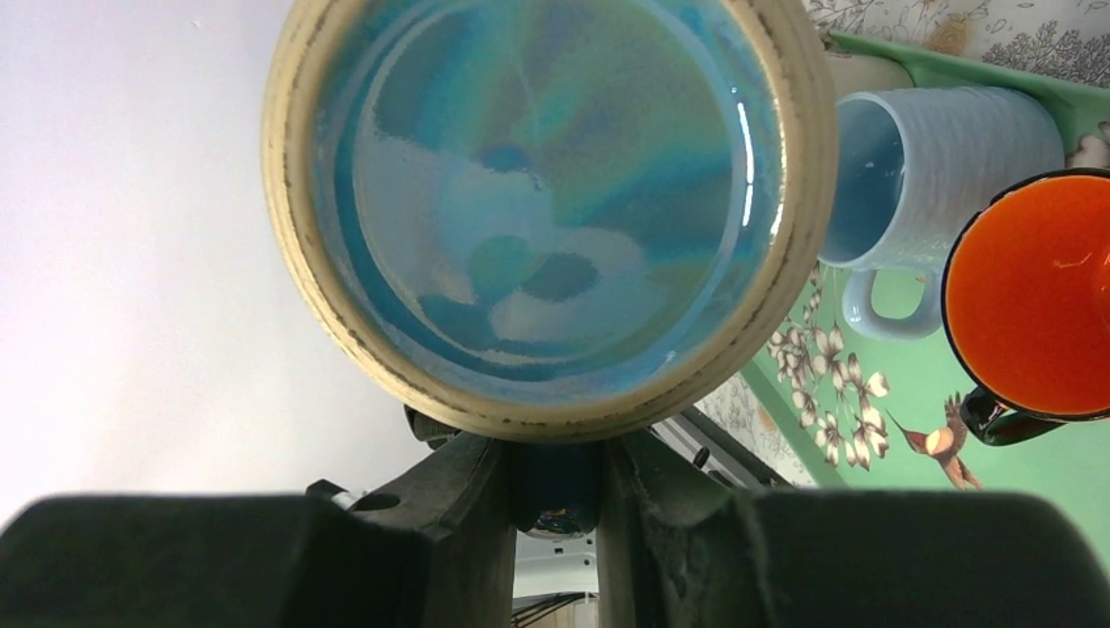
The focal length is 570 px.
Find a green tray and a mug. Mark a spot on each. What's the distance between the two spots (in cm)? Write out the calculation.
Green tray: at (903, 376), depth ≈ 37.4 cm
Mug: at (937, 144), depth ≈ 25.8 cm
Difference in the image plane ≈ 13.0 cm
Depth difference = 37.4 - 25.8 = 11.6 cm
Total distance = sqrt(difference in the image plane^2 + depth difference^2) = sqrt(13.0^2 + 11.6^2) = 17.4 cm
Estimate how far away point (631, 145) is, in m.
0.088
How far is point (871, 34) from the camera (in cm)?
39.5
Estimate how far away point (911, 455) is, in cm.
37.1
